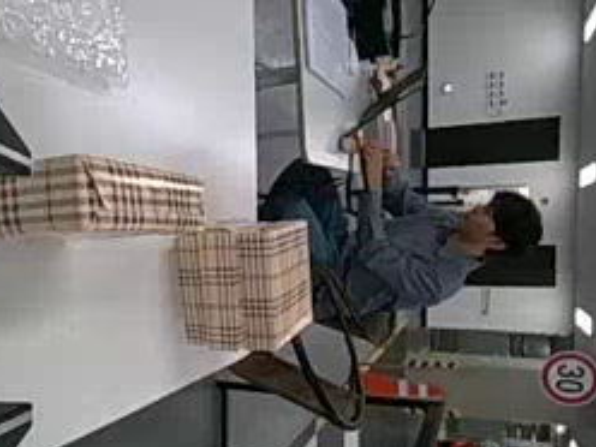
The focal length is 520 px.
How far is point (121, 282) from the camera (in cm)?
41.0
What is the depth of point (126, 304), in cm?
41.6
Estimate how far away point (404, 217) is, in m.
2.00
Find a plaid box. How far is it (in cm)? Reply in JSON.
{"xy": [243, 260], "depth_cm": 44.6}
